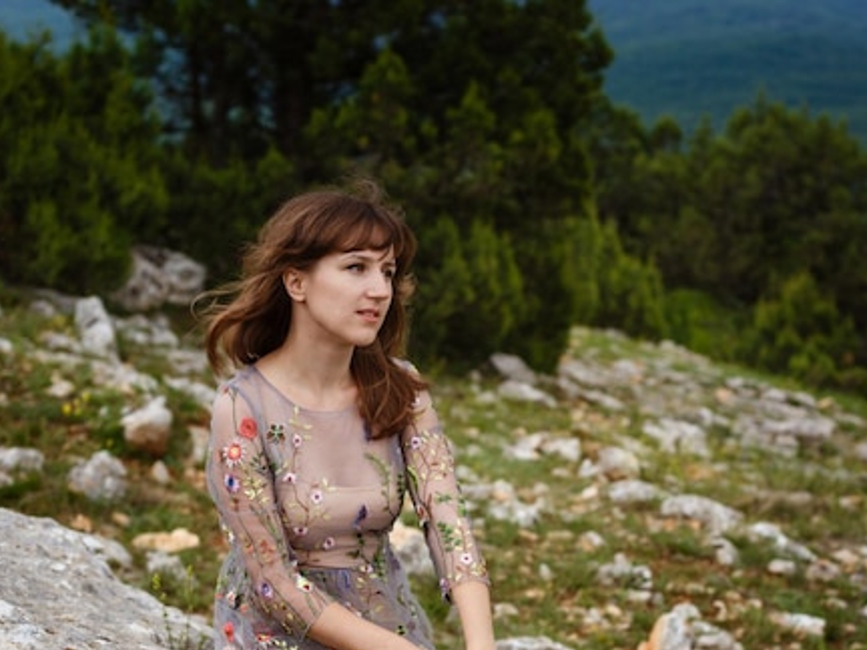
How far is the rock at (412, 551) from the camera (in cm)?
546.1
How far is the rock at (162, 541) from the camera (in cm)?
526.6
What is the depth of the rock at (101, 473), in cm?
563.7
